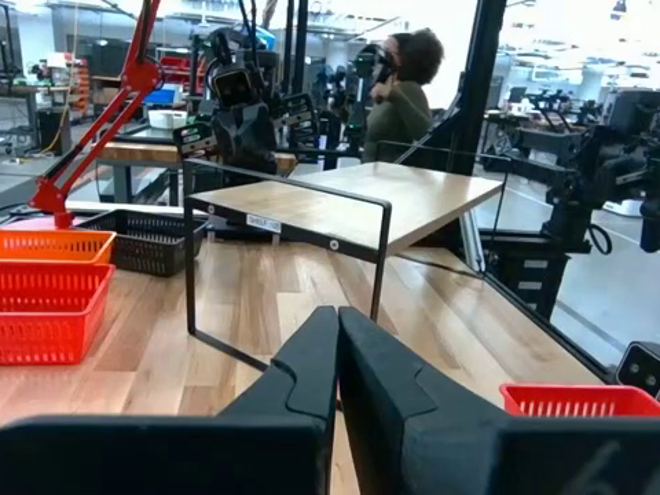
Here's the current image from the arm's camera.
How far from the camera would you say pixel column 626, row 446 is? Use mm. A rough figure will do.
36

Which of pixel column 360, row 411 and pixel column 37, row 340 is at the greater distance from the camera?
pixel column 37, row 340

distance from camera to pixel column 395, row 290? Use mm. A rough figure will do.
621

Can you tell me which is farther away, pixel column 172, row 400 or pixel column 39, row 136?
pixel column 39, row 136

